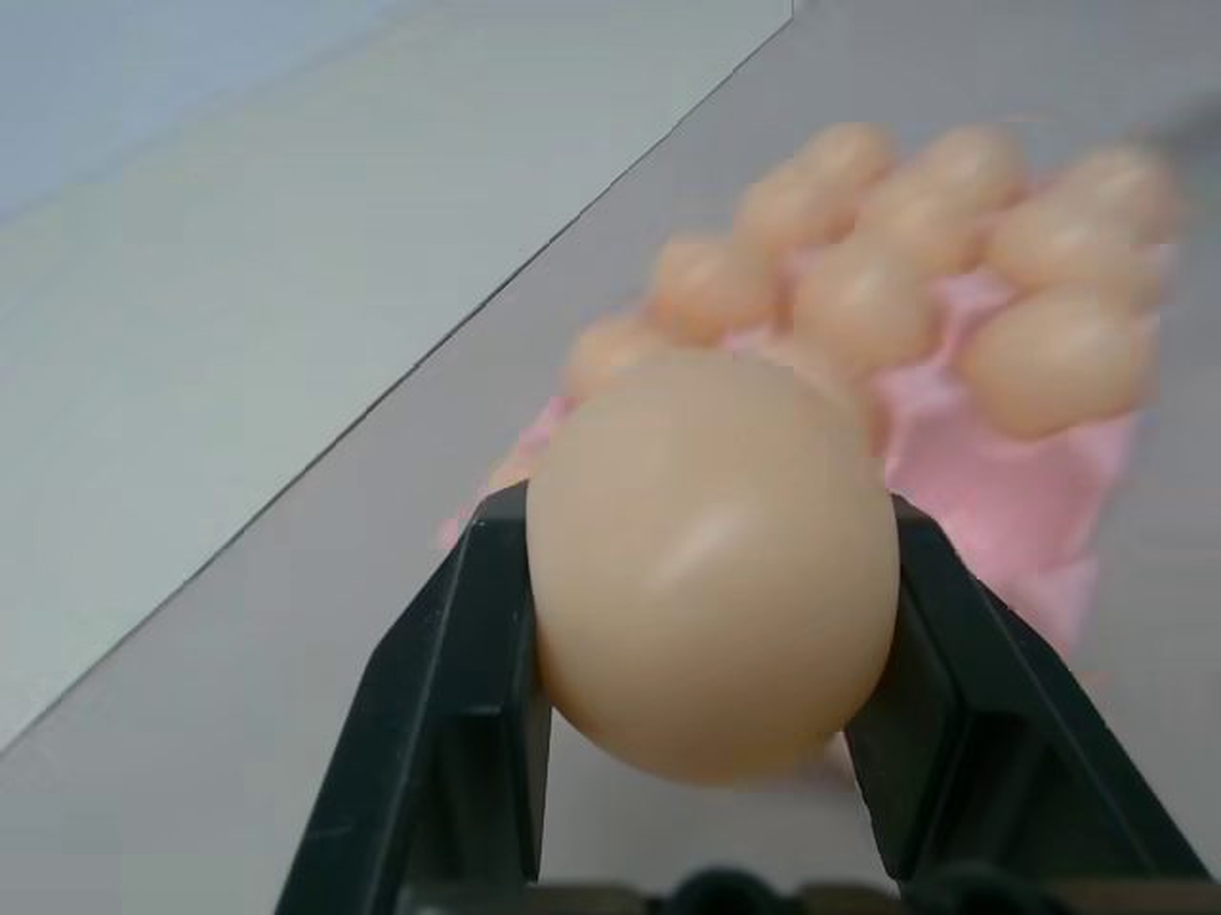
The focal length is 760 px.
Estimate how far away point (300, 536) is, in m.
0.225
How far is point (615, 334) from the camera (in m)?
0.198
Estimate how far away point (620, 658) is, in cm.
6.6
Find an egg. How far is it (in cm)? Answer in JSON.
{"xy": [714, 538], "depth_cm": 6.5}
